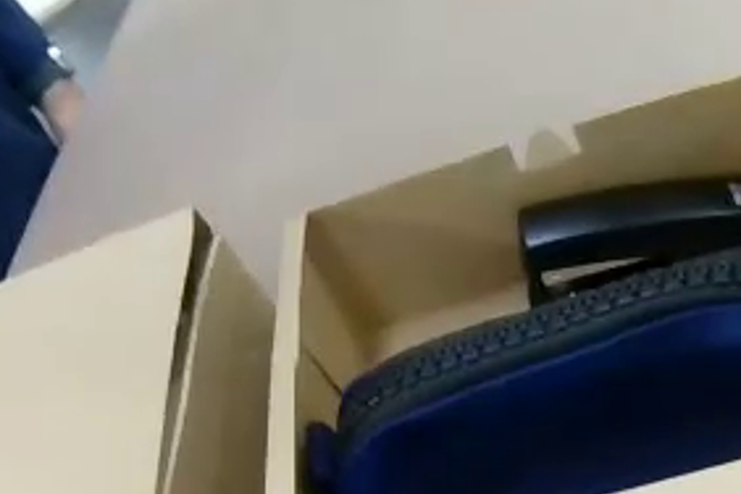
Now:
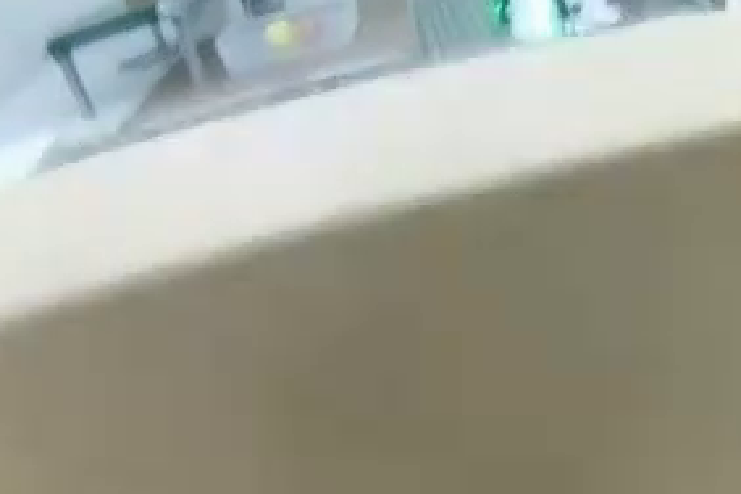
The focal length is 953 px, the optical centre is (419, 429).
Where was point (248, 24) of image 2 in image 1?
out of view
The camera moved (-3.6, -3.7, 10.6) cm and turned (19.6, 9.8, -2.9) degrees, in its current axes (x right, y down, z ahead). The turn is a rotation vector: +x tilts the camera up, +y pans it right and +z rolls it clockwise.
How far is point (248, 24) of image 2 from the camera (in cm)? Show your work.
In image 1: out of view, so can't triangulate
Estimated depth ≈ 196.8 cm
